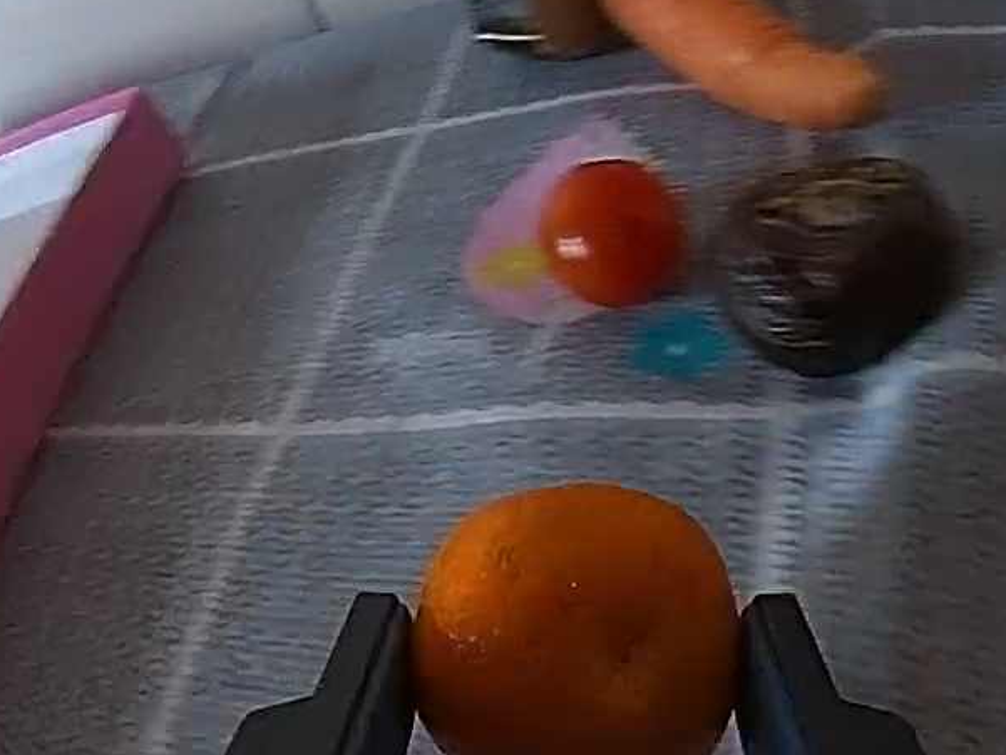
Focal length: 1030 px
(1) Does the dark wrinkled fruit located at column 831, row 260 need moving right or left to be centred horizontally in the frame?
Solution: left
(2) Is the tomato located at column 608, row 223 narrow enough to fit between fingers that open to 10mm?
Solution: No.
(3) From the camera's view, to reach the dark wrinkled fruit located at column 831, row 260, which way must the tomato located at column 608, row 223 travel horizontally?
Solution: right
